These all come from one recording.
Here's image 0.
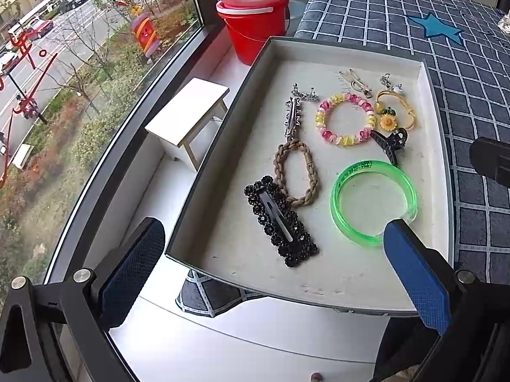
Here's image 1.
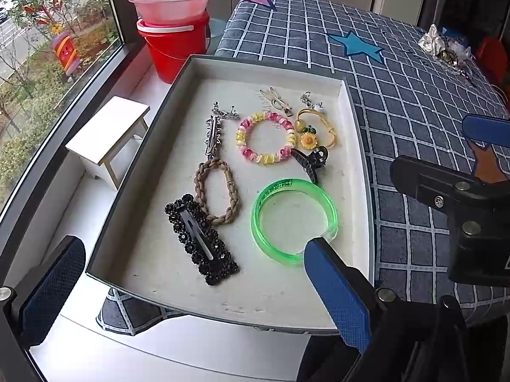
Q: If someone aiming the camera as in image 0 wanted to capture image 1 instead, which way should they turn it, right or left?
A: right
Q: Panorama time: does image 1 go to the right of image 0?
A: yes
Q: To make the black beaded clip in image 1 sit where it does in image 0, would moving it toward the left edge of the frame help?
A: no
